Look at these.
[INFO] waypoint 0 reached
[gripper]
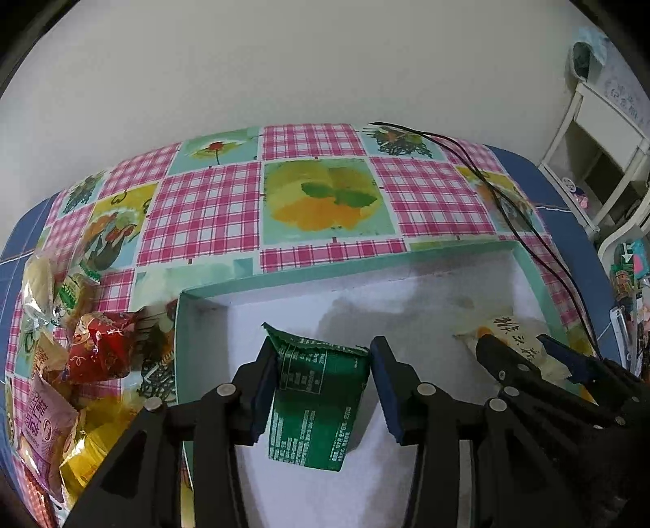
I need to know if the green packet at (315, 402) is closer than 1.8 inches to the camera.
no

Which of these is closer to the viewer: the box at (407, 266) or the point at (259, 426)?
point at (259, 426)

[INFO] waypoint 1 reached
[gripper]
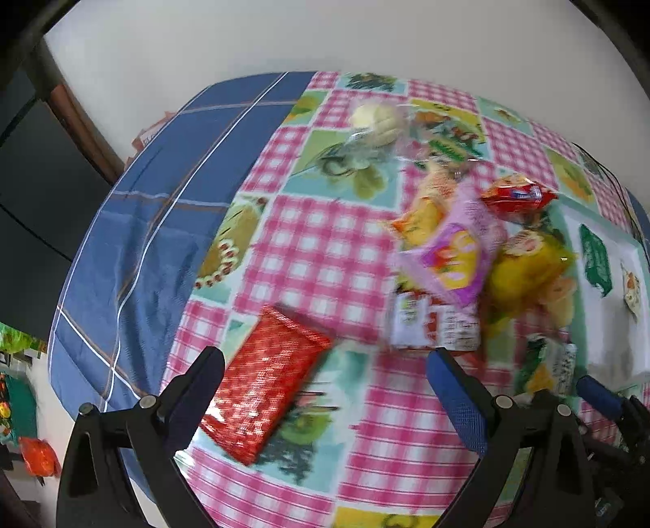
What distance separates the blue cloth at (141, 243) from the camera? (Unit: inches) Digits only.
9.3

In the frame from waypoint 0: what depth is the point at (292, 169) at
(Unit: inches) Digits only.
9.6

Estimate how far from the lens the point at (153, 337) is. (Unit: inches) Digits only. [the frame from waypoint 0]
6.1

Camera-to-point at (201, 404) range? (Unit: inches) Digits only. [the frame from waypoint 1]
3.1

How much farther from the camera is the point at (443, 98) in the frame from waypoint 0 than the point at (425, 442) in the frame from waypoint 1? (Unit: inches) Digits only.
5.6

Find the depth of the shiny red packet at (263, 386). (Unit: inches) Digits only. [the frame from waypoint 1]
6.4

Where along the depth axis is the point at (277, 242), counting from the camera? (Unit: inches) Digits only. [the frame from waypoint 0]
7.8

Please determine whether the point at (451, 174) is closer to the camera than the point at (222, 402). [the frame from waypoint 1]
no

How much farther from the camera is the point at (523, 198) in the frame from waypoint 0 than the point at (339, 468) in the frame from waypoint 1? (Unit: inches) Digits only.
5.0

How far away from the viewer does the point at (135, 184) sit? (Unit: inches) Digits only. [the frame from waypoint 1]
11.2

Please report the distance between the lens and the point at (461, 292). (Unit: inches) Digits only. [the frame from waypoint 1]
5.4

